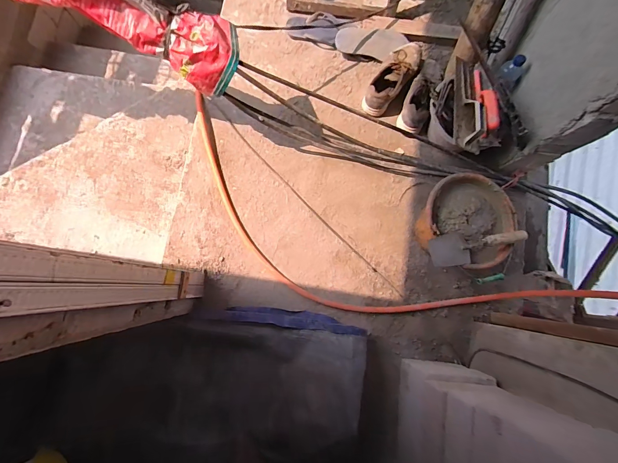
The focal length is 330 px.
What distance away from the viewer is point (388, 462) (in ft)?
3.047

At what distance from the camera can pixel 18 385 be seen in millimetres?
926

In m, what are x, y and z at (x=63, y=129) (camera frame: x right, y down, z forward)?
(-1.096, -0.454, 1.490)

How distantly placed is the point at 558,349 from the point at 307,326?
0.664m

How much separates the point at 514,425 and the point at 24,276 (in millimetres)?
756

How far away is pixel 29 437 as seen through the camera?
35.65 inches

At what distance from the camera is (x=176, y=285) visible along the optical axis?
0.821 m

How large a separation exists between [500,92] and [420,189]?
1.185ft

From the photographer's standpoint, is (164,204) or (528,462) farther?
(164,204)

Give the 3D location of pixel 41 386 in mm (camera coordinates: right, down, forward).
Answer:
(-750, 436, 934)

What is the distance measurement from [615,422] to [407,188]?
779mm

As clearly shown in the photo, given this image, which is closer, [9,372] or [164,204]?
[9,372]

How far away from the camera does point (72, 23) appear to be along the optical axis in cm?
189.9

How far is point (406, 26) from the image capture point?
4.097ft

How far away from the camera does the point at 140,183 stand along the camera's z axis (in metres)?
1.298

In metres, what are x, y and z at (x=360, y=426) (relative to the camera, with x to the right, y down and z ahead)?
(0.143, 0.547, 0.934)

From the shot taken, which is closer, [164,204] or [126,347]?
[126,347]

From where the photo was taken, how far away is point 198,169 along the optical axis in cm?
114.2

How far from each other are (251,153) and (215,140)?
13.0 centimetres

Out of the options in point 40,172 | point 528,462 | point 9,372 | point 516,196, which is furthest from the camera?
point 40,172

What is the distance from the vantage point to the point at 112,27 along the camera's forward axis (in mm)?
775

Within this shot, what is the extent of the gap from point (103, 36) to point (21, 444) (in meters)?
2.064

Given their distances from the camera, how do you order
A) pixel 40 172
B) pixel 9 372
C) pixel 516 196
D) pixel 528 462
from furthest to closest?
pixel 40 172 > pixel 516 196 > pixel 9 372 > pixel 528 462
